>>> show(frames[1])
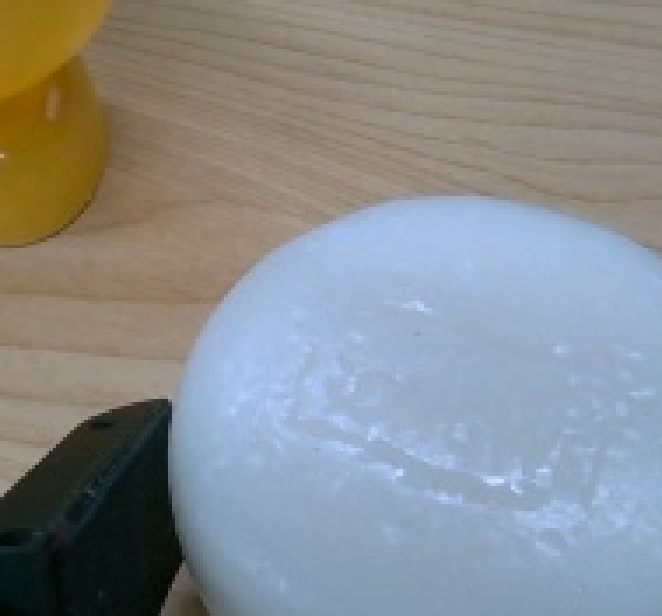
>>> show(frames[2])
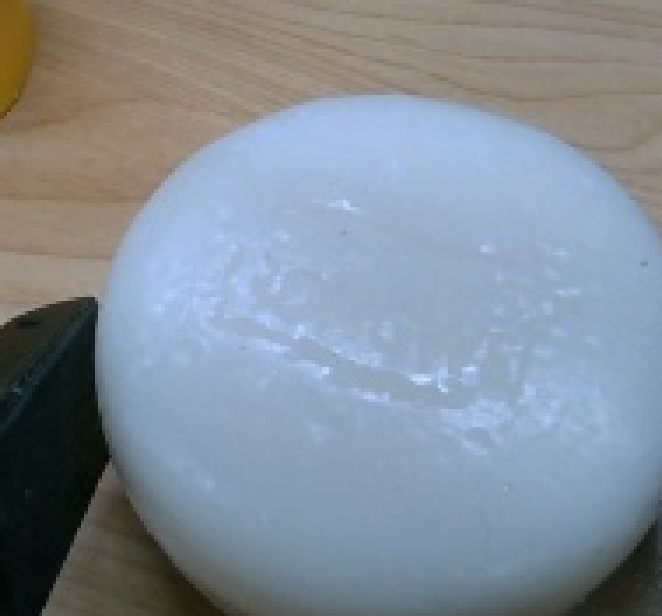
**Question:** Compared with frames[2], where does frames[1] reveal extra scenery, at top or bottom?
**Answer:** Top

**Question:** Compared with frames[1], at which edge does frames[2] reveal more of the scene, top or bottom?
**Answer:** Bottom

